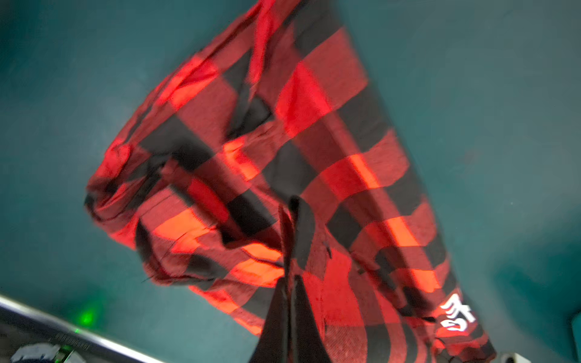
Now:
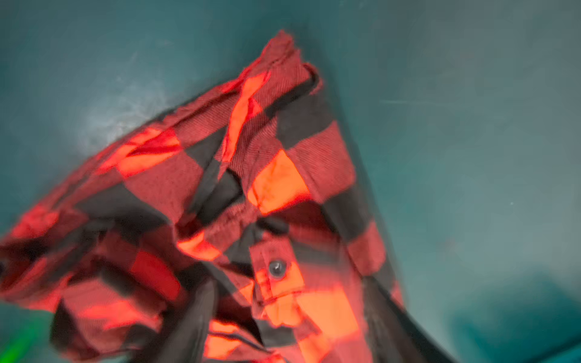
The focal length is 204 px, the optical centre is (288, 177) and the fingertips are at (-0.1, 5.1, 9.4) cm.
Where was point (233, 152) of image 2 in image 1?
[259, 71]
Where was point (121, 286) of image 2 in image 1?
[185, 197]
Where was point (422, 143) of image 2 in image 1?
[426, 48]
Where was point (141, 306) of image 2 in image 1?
[202, 216]
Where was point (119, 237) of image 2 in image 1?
[177, 164]
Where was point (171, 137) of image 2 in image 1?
[210, 65]
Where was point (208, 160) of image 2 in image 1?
[240, 83]
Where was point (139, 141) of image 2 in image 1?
[186, 71]
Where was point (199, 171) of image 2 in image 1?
[233, 97]
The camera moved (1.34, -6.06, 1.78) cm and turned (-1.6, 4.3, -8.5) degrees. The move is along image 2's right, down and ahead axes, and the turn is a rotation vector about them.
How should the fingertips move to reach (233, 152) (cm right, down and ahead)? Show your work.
In image 1: (259, 71)
Lens distortion: small
With the camera's turn undone = (259, 71) rotated by (1.6, -4.3, 8.5) degrees = (260, 58)
Shift in y = 58 - 152 = -94 px
Pixels from centre = 58 - 177 = -119 px
Depth = (focal length * move down - pixels from centre * move ahead) / shift = (204 * (-6.06) - (-119) * 1.78) / (-94) = (-1236.24 - (-211.82)) / (-94) = -1024.42 / (-94) = 10.9 cm
Right of the camera = (x - centre x) * depth / focal length = (233 - 288) * 10.9 / 204 = -2.9 cm
Down from the camera = (y - centre y) * depth / focal length = (152 - 177) * 10.9 / 204 = -1.3 cm
Offset = (right, down, depth) - fingertips = (-2.9, -1.3, 10.9) - (-0.1, 5.1, 9.4) = (-2.8, -6.4, 1.5) cm
Is that point where the fingertips would close? no
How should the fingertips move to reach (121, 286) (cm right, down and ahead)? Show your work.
In image 1: (185, 197)
Lens distortion: small
With the camera's turn undone = (185, 197) rotated by (1.6, -4.3, 8.5) degrees = (164, 175)
Shift in y = 175 - 286 = -111 px
Pixels from centre = 175 - 177 = -2 px
Depth = (focal length * move down - pixels from centre * move ahead) / shift = (204 * (-6.06) - (-2) * 1.78) / (-111) = (-1236.24 - (-3.56)) / (-111) = -1232.68 / (-111) = 11.1 cm
Right of the camera ≈ -9.1 cm
Down from the camera ≈ 5.5 cm
Offset = (right, down, depth) - fingertips = (-9.1, 5.5, 11.1) - (-0.1, 5.1, 9.4) = (-9.0, 0.4, 1.7) cm
Is that point where the fingertips would close? no
